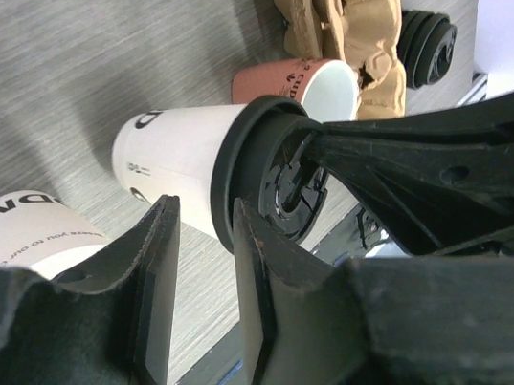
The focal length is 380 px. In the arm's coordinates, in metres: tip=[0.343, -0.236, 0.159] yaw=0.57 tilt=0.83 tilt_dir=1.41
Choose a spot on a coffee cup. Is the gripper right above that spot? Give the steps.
Coffee cup: pixel (324, 86)
Spot straight below the gripper: (83, 135)
Error right in the picture ≈ 0.170 m
Error up in the picture ≈ 0.029 m
Picture right, in the arm's axes = (cos(yaw), sin(yaw)) = (cos(0.57), sin(0.57)) = (0.842, 0.540)
Picture up, in the arm's axes = (-sin(yaw), cos(yaw)) = (-0.540, 0.842)
Move = error right × picture right + error up × picture up = 0.170 × (0.842, 0.540) + 0.029 × (-0.540, 0.842) = (0.127, 0.116) m
New position = tip + move = (0.343, -0.236) + (0.127, 0.116) = (0.470, -0.120) m
Distance to move = √(0.127² + 0.116²) = 0.172 m
Lined up (within 0.02 m)? 0.172 ≥ 0.02, so no
